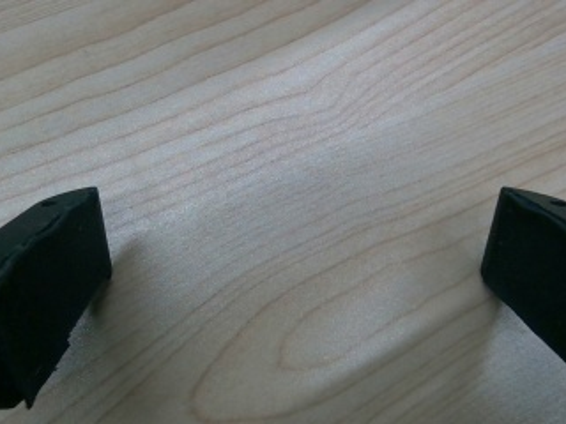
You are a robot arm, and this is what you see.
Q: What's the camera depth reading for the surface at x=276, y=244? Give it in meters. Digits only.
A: 0.099
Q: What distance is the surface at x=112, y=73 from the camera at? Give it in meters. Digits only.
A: 0.117
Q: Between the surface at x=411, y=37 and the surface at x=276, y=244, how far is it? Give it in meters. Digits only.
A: 0.084
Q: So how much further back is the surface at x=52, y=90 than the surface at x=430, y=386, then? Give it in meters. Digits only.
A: 0.026
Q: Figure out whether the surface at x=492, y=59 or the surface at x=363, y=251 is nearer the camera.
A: surface at x=363, y=251
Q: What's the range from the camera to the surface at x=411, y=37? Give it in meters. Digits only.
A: 0.128
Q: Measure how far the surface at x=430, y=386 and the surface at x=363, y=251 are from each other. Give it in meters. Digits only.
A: 0.034
